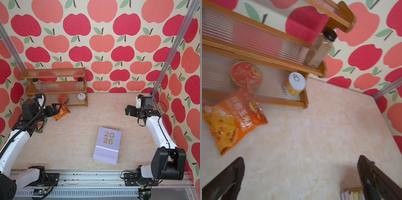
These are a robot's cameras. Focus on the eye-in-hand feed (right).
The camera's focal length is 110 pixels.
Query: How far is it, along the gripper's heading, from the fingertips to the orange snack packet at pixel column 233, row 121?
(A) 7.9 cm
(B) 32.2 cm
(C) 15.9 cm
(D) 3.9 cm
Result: (C)
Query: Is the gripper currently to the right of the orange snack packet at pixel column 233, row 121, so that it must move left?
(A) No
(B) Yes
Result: (B)
